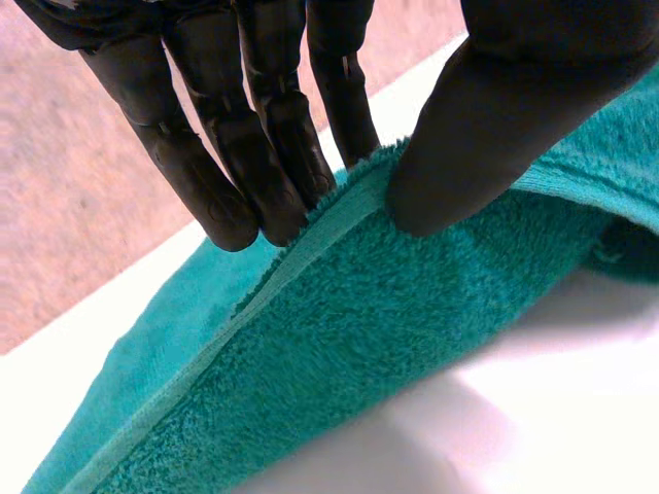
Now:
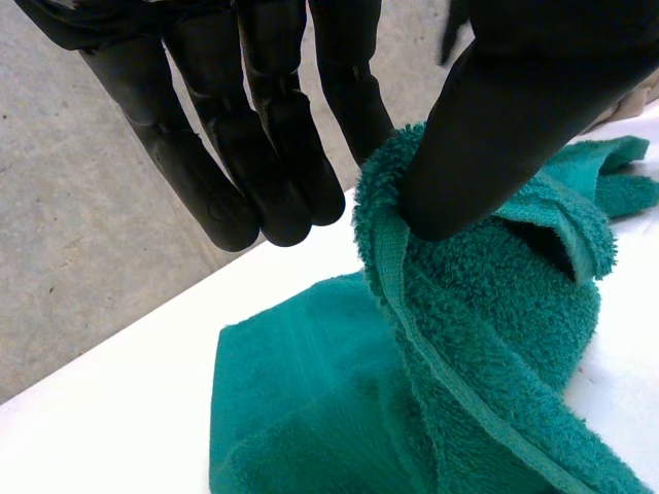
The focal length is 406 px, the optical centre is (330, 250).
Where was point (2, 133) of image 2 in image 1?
[1, 22]
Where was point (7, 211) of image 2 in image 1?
[24, 117]
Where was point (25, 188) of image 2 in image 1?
[38, 91]
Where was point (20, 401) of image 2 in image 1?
[70, 318]
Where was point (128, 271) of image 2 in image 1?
[160, 183]
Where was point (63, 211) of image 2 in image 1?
[83, 117]
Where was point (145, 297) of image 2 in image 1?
[181, 211]
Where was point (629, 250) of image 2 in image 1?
out of view
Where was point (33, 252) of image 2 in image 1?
[59, 164]
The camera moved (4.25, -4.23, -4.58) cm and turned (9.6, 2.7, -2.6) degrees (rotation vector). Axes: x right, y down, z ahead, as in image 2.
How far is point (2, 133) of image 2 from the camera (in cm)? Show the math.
Same point in image 1: (1, 22)
Lens distortion: small
Corrected for the turn = (1, 22) rotated by (-9.6, -2.7, 2.6) degrees = (5, 84)
Shift in y = 84 - 133 = -49 px
Pixels from centre = 84 - 250 = -166 px
Depth = (focal length * move down - pixels from centre * move ahead) / shift = (406 * (-4.23) - (-166) * (-4.58)) / (-49) = (-1717.38 - 760.28) / (-49) = -2477.66 / (-49) = 50.6 cm
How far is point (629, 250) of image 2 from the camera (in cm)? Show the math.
Same point in image 1: out of view, so can't triangulate
Estimated depth: about 27.9 cm
